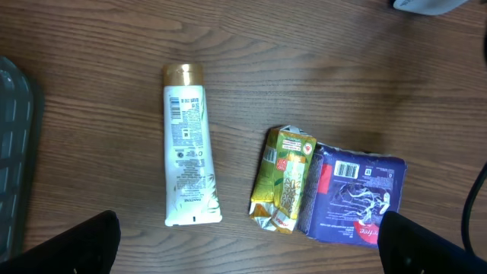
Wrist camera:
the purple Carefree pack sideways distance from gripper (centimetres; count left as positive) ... -14
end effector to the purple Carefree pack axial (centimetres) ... 19
